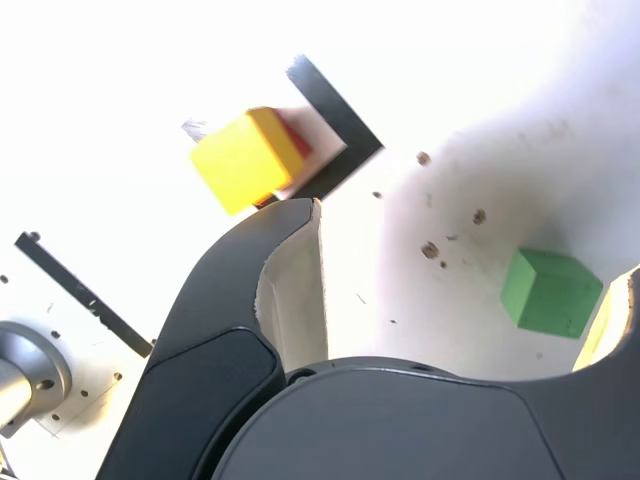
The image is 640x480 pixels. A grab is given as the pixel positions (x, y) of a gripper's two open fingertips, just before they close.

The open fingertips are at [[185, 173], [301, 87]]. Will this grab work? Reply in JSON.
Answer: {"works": true}

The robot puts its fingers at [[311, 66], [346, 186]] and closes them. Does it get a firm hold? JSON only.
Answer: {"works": false, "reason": "misses"}

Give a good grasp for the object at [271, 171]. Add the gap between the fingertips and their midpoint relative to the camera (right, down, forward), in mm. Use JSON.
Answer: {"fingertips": [[218, 121], [279, 200]], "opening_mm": 55, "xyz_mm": [-38, -45, 221]}

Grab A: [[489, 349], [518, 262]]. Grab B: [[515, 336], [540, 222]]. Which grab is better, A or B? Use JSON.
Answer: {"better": "B", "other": "finger_hits_object"}

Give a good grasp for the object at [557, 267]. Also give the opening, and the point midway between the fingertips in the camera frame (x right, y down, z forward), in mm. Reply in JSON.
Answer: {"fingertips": [[536, 340], [567, 225]], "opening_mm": 87, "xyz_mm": [157, 31, 259]}

